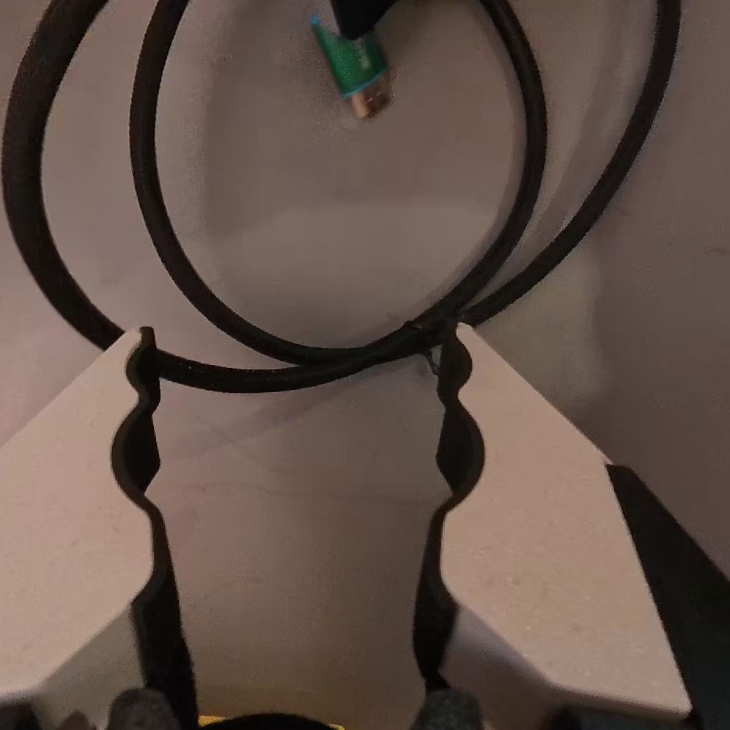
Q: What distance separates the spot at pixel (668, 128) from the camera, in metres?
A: It's 0.248 metres away.
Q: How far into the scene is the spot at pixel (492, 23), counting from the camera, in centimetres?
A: Estimated at 23.1 centimetres.
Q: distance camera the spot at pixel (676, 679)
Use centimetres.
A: It's roughly 6.5 centimetres from the lens.
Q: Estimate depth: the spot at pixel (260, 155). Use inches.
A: Close to 8.5 inches.
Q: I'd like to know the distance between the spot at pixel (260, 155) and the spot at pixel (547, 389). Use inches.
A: approx 5.6 inches
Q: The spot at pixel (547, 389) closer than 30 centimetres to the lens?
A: Yes.
